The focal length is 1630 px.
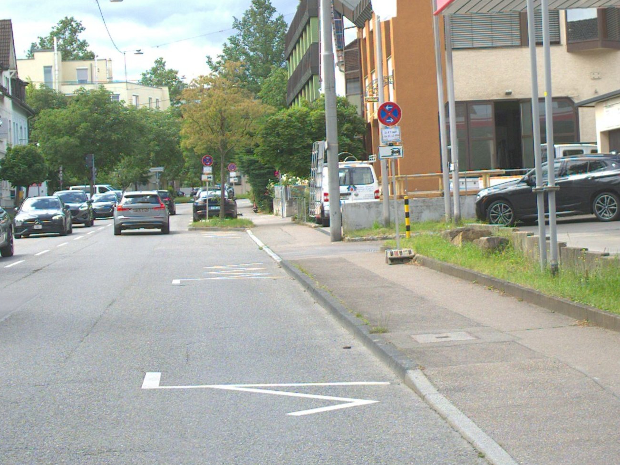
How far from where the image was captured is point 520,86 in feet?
168

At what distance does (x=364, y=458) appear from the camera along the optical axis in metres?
9.38

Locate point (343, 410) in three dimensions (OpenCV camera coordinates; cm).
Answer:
(23, 124, 1144)

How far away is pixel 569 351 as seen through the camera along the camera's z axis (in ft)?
44.0

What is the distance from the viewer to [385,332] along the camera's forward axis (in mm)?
16168

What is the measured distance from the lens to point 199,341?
16.8 metres

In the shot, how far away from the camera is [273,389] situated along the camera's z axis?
12.4 meters

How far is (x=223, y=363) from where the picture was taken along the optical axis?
47.9ft

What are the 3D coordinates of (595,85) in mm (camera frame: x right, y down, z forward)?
(8983, -4591, 51194)

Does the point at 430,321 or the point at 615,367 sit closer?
the point at 615,367

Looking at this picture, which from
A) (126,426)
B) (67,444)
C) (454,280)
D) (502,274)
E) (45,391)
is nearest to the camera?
(67,444)

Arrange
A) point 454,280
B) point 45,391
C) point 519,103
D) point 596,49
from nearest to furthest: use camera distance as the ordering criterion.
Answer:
1. point 45,391
2. point 454,280
3. point 596,49
4. point 519,103

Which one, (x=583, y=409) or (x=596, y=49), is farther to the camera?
(x=596, y=49)

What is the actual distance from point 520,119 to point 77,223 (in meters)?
16.8

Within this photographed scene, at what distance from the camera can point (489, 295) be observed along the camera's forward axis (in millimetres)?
19803

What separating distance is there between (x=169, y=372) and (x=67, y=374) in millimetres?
875

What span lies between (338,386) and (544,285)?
6139 mm

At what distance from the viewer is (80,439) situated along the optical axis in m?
10.1

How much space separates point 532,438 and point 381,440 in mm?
934

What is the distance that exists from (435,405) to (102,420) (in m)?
2.35

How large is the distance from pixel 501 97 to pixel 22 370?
38152 mm

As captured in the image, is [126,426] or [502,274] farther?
[502,274]

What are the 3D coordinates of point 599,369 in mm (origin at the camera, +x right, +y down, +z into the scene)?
(2148, 1007, 12107)
